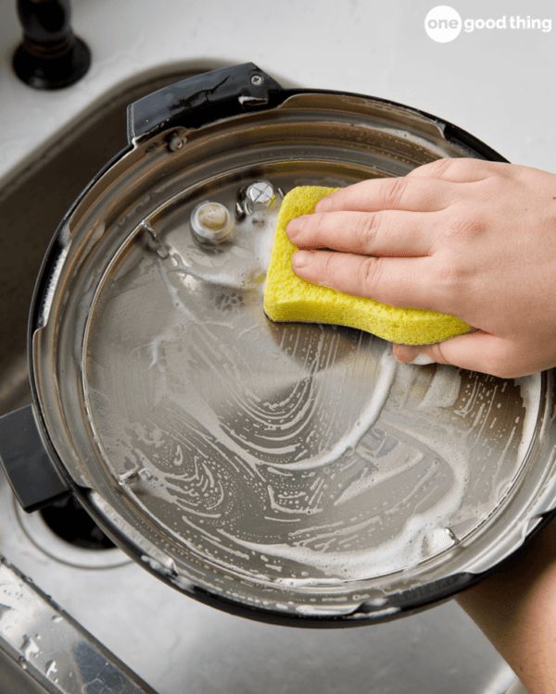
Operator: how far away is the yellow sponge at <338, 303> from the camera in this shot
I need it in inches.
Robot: roughly 25.3in
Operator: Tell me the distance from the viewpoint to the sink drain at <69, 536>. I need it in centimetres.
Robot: roughly 80.2cm
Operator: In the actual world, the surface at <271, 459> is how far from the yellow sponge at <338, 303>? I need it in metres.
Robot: roughly 0.090m
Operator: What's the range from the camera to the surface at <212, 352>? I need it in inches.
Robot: roughly 25.9in
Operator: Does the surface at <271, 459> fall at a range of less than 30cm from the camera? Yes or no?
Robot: no
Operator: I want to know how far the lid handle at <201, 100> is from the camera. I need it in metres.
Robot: roughly 0.649m
